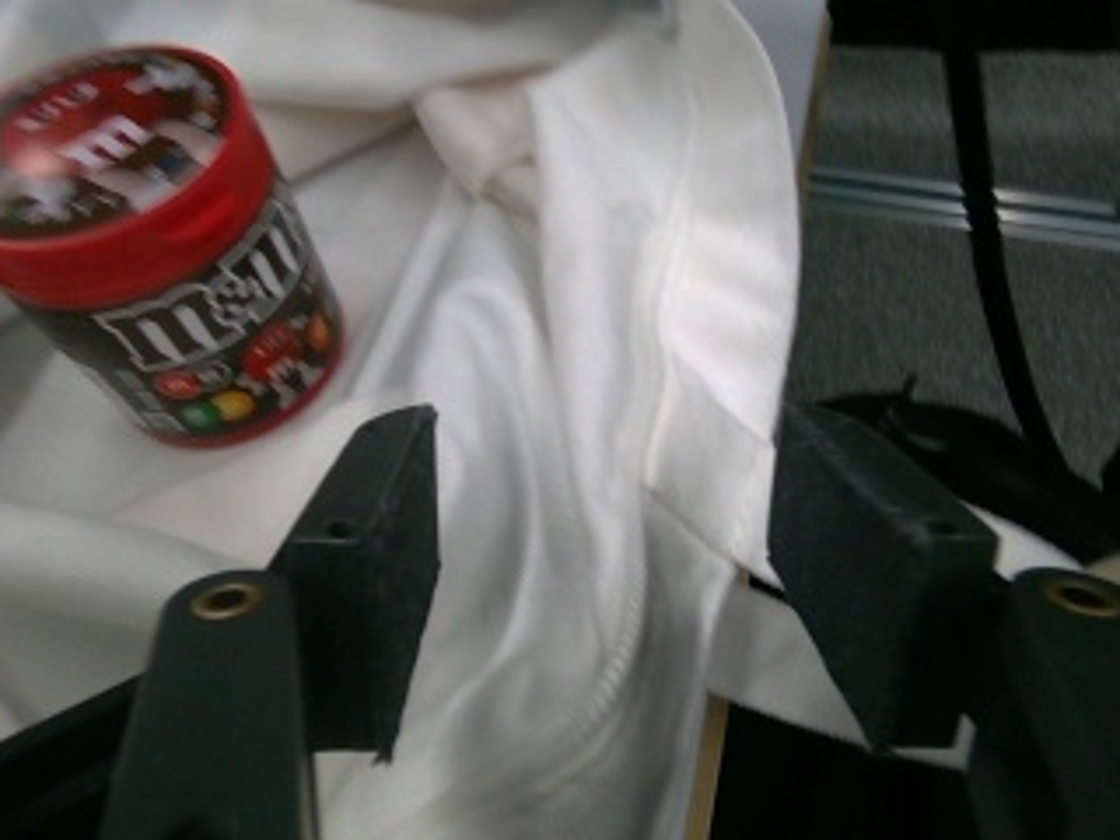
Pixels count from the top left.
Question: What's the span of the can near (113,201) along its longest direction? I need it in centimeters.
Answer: 9.1

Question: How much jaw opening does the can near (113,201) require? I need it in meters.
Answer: 0.060

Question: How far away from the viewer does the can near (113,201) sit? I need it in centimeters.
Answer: 14.0

